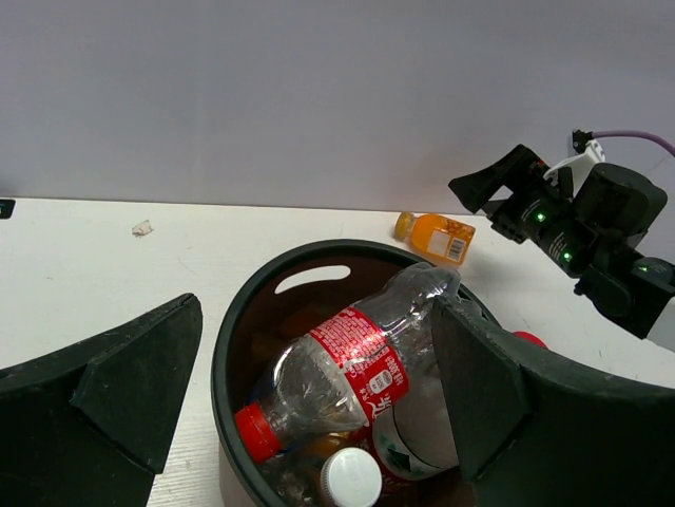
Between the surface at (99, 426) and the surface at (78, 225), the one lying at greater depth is the surface at (78, 225).
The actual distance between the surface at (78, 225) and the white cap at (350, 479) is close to 489mm.
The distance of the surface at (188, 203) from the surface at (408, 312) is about 460mm.
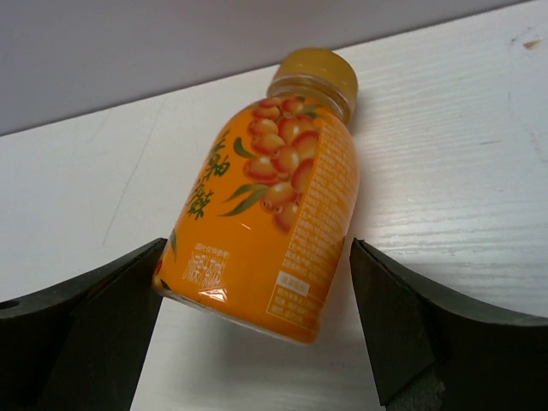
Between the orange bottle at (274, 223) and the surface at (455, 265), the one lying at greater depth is the surface at (455, 265).
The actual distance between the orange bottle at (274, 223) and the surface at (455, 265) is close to 87mm.
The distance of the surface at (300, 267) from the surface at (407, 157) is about 87mm.
